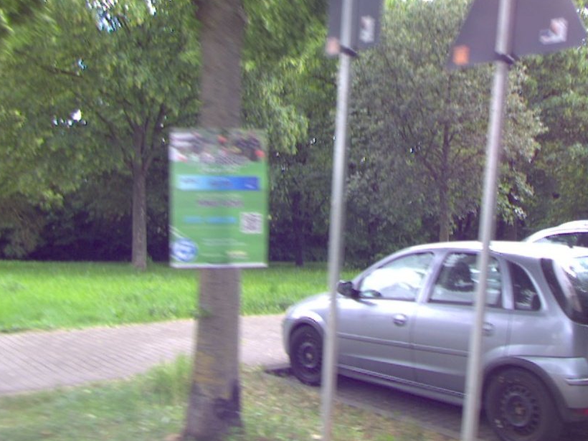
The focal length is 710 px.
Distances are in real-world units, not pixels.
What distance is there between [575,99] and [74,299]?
23.5 meters

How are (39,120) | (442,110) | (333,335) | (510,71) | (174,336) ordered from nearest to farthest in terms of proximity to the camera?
(510,71), (333,335), (174,336), (442,110), (39,120)

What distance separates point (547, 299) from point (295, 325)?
2907mm

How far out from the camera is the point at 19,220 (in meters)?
28.8

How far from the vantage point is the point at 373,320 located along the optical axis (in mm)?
6186

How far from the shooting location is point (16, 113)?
77.4 feet

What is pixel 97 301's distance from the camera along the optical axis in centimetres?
1116

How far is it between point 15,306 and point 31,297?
556mm

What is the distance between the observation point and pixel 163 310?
10.9 m

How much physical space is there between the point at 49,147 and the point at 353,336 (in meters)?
18.3

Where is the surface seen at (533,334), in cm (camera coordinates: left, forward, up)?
(-170, 495, -77)

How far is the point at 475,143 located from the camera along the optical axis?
59.2 ft

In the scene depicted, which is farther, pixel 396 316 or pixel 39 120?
pixel 39 120

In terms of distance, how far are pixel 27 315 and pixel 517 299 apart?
7065 millimetres

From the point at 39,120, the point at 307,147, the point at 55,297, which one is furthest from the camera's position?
the point at 307,147

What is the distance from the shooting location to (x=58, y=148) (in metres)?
22.6

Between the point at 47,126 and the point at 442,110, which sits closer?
the point at 442,110

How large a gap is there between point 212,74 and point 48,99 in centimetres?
2048

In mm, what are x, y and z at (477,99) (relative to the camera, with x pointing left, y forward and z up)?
(-5164, 19883, 3254)

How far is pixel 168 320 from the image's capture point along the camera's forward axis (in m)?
10.1

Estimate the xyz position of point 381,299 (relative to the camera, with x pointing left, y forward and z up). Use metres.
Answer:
(-0.78, 6.20, -0.67)

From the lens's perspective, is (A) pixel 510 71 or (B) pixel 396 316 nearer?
(A) pixel 510 71

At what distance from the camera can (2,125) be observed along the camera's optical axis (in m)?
22.9
